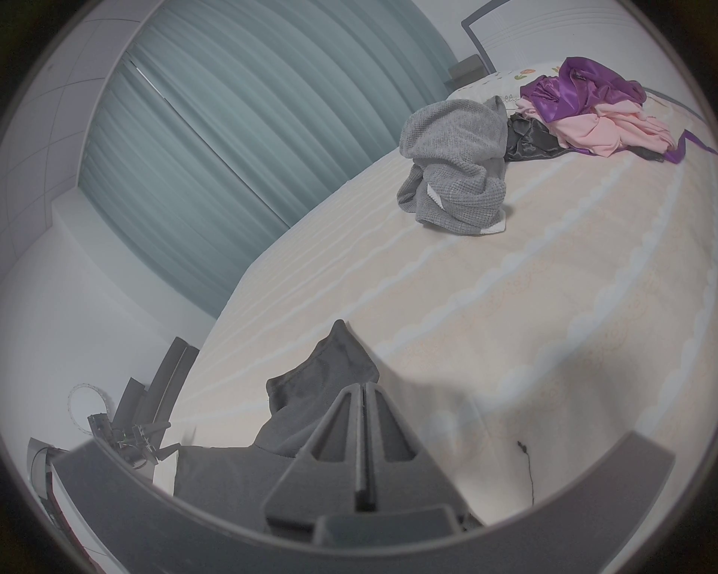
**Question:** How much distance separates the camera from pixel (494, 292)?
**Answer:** About 13.7 cm.

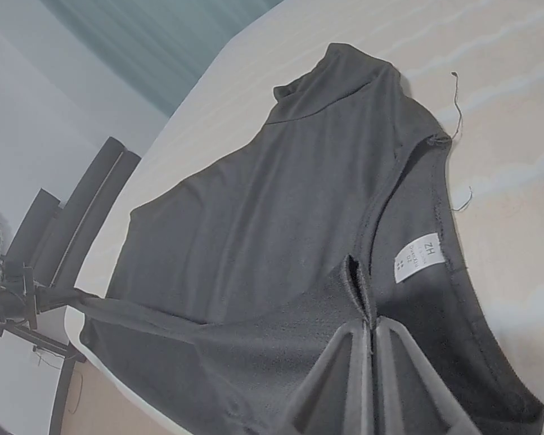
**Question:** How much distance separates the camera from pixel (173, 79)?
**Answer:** About 222.8 cm.

